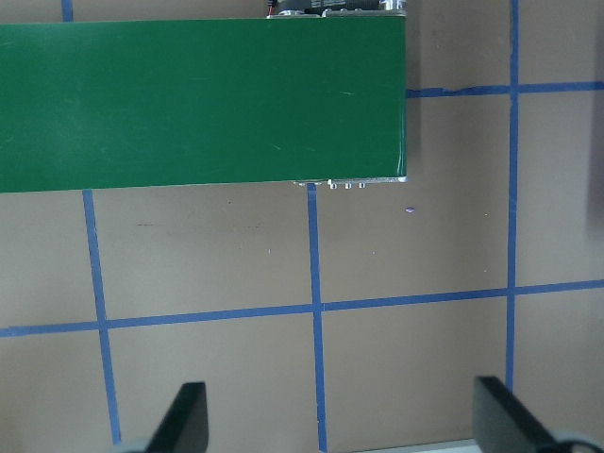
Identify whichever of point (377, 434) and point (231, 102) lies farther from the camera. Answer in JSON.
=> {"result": "point (377, 434)"}
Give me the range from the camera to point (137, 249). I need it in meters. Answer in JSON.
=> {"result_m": 0.486}
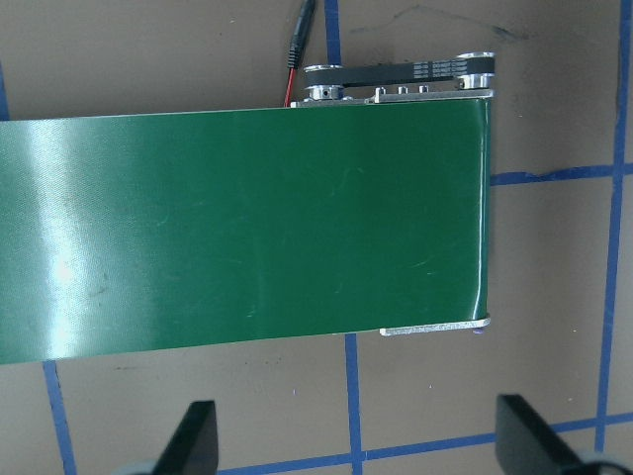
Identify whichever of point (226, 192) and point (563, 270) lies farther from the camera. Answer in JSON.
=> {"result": "point (563, 270)"}
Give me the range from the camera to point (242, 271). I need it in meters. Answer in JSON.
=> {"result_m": 0.298}
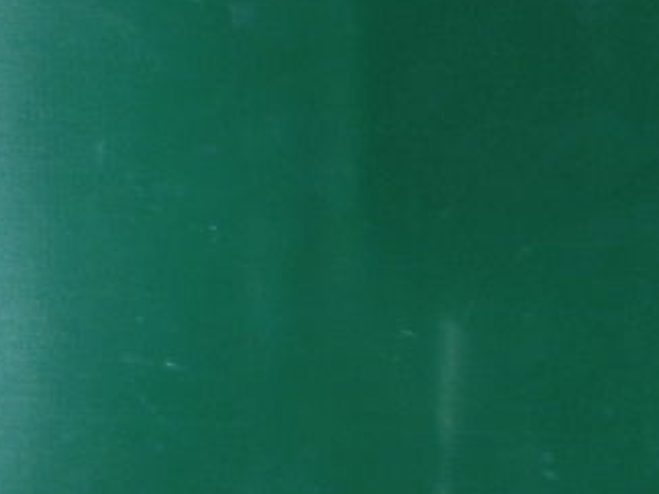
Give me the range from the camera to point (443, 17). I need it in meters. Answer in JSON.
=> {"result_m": 0.236}
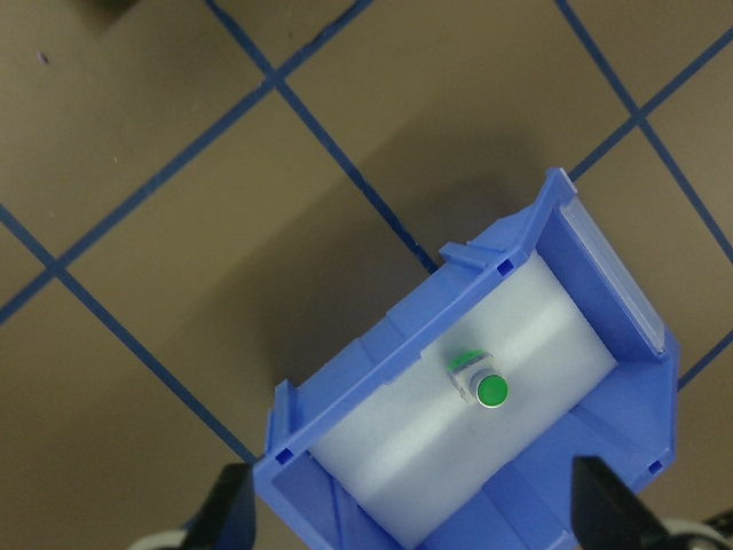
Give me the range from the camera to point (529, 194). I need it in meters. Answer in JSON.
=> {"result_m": 0.485}
